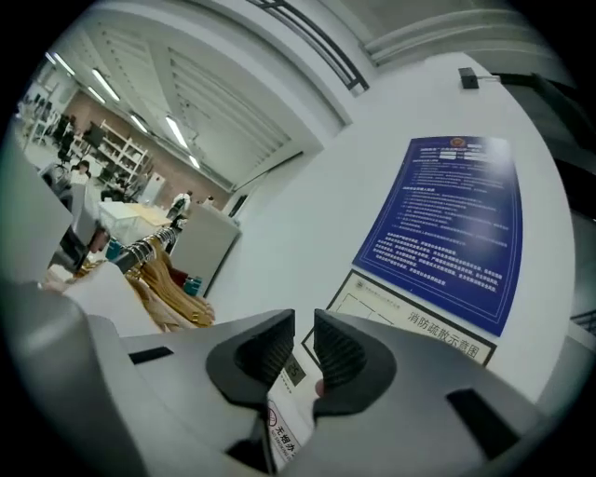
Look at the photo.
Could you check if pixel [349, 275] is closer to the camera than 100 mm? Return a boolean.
False

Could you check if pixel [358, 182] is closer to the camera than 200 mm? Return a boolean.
False

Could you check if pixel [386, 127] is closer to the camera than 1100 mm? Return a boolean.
True

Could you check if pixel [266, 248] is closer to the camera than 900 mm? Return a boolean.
True

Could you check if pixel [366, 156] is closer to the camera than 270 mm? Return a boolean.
False

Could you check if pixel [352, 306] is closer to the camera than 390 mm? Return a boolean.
True

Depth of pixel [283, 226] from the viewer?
~661 mm

